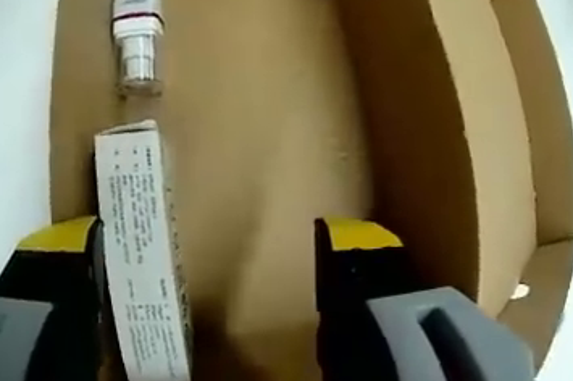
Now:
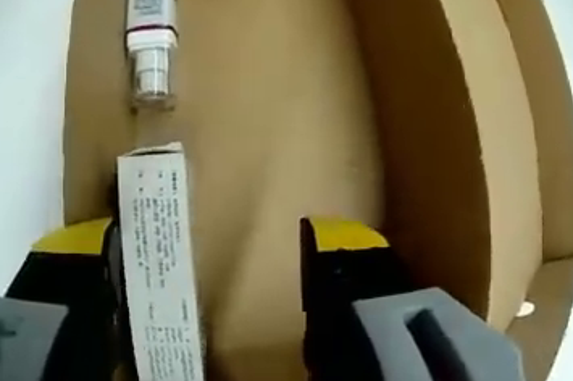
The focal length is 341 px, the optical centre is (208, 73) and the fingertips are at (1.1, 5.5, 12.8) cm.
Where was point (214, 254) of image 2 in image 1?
[203, 238]
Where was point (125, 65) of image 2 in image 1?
[111, 53]
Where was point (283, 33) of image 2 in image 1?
[267, 20]
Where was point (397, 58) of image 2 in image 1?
[382, 44]
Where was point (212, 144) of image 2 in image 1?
[199, 131]
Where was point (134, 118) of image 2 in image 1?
[123, 105]
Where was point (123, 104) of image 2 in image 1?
[111, 92]
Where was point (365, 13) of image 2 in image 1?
[349, 0]
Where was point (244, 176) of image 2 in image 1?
[232, 163]
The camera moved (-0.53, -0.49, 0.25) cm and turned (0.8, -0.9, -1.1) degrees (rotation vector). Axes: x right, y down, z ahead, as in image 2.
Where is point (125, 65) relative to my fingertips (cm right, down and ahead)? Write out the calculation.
Match in image 1: (111, 53)
Lens distortion: small
With the camera's turn undone = (111, 53) rotated by (-0.8, 0.9, 1.1) degrees = (117, 56)
Disparity in y = 56 - 65 = -9 px, too small to triangulate
Depth ≈ 18.5 cm
Right of the camera = (x - centre x) × depth / focal length = (125 - 208) × 18.5 / 341 = -4.5 cm
Down from the camera = (y - centre y) × depth / focal length = (65 - 73) × 18.5 / 341 = -0.4 cm
Offset = (right, down, depth) - fingertips = (-4.5, -0.4, 18.5) - (1.1, 5.5, 12.8) = (-5.6, -5.9, 5.7) cm
Between the fingers? no
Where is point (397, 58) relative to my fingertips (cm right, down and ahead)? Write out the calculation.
Match in image 1: (382, 44)
Lens distortion: too large to triangulate
Depth ≈ 16.1 cm
Right of the camera ≈ 10.1 cm
Down from the camera ≈ -0.8 cm
Offset = (right, down, depth) - fingertips = (10.1, -0.8, 16.1) - (1.1, 5.5, 12.8) = (9.0, -6.3, 3.3) cm
Between the fingers? no
